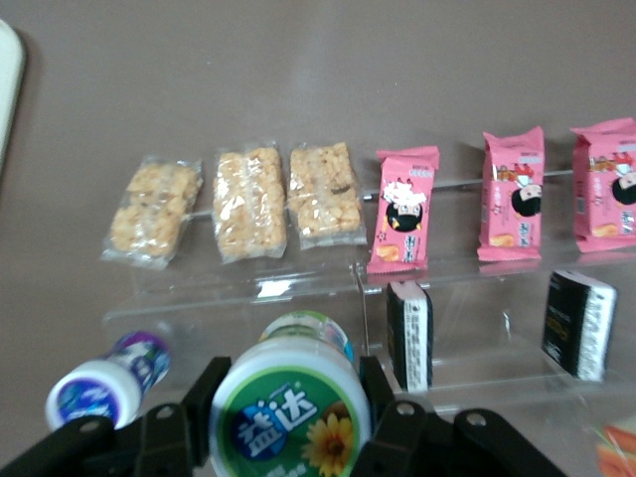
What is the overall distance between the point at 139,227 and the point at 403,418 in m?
0.335

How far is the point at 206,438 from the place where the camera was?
0.117 meters

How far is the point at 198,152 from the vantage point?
1.342 ft

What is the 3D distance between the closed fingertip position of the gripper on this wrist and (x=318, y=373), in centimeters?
3.7

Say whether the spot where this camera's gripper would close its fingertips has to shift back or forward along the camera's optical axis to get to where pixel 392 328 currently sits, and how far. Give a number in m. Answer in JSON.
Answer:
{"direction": "forward", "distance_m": 0.147}

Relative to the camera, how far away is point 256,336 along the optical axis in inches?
16.72

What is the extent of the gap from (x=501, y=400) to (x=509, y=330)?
0.081 metres

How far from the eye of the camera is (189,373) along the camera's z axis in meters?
0.430

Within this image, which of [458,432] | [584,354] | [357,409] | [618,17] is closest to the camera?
[458,432]

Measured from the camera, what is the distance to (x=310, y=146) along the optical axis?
0.407 meters

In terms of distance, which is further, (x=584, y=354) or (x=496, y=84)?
(x=496, y=84)

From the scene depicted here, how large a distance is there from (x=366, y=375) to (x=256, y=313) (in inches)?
12.16

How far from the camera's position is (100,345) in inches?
16.95

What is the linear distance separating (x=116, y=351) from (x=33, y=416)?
0.253m

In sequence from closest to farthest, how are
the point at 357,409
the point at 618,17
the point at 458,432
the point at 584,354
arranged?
the point at 458,432 < the point at 357,409 < the point at 584,354 < the point at 618,17

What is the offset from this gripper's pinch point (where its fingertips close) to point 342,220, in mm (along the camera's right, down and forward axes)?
(28, -71, 204)

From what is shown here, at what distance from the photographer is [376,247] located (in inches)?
14.02

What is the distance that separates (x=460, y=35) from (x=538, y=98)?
0.349 ft

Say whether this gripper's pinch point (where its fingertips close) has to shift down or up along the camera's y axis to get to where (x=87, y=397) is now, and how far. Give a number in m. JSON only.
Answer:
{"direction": "down", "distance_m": 0.054}

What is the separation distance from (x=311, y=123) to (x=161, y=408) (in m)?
0.347

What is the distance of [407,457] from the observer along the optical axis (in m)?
0.079

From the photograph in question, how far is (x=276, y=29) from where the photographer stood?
0.397m

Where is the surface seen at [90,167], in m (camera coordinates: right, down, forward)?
(-0.250, -0.078, 0.411)

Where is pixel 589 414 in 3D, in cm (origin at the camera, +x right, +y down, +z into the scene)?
(20.6, 13.5, 29.2)

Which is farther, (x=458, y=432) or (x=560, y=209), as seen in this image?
(x=560, y=209)

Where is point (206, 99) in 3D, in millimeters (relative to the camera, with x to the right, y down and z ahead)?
(-123, -148, 404)

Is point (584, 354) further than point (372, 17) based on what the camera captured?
No
